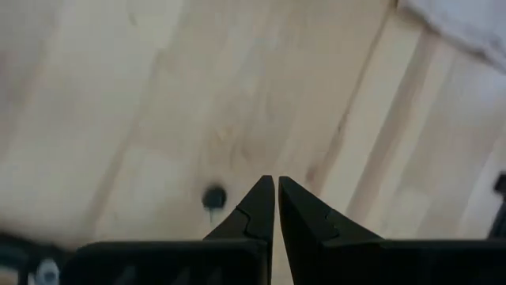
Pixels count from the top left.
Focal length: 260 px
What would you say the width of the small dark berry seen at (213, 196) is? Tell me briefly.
Approximately 2.6 centimeters.
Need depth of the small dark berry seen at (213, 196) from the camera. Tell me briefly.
25.4 centimeters.
